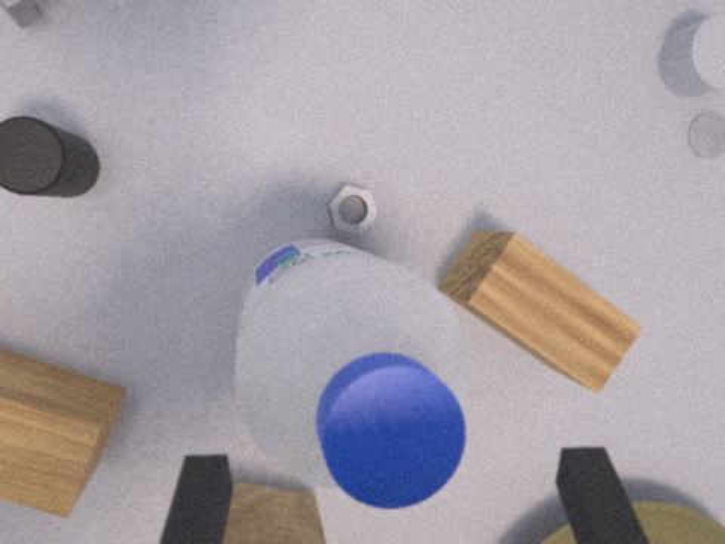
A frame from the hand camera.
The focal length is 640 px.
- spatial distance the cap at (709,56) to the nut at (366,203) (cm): 16.5
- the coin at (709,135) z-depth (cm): 31.7
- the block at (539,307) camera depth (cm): 26.4
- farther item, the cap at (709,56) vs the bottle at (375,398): cap
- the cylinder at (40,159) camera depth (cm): 21.8
